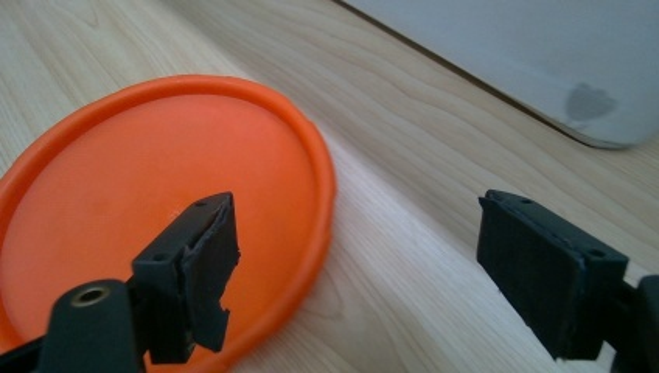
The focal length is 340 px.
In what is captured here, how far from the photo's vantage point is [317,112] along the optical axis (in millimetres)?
188

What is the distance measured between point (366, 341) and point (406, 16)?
17.4 cm

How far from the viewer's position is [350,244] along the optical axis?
149 mm

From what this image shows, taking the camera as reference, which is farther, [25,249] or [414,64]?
[414,64]

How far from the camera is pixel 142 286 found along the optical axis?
0.211ft

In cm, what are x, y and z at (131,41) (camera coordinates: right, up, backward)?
(-13.5, 9.9, -22.9)

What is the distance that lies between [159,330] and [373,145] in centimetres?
13.2

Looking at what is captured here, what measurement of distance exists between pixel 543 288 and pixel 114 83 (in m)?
0.242

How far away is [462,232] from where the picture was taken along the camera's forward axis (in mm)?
149

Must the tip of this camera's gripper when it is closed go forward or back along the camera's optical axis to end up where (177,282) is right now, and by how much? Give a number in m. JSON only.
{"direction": "back", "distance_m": 0.047}

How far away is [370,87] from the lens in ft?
0.637

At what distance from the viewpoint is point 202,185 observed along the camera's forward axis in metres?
0.165

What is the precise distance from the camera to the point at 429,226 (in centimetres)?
15.2

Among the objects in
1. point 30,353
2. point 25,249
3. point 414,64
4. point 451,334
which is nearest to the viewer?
point 30,353

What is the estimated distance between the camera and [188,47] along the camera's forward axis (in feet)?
0.730

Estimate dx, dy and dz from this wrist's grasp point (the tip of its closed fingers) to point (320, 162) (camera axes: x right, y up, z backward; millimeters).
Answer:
(-12, 17, -43)

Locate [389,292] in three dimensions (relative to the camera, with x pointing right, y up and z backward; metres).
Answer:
(0.025, -0.044, -0.139)

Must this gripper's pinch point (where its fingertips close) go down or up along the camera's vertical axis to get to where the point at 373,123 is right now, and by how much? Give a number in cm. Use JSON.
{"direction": "up", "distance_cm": 4.0}

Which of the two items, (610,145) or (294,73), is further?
(294,73)

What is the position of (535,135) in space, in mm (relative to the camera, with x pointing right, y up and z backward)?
(105, 26, -171)

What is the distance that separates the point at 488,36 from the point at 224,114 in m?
0.141

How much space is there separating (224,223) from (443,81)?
157 millimetres

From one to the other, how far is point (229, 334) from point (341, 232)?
62 millimetres

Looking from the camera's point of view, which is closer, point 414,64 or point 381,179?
point 381,179

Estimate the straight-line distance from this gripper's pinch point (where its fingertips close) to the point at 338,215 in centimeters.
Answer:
4.5

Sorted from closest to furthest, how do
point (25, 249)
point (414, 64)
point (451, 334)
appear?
point (451, 334) < point (25, 249) < point (414, 64)

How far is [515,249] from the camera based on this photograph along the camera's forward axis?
0.080 meters
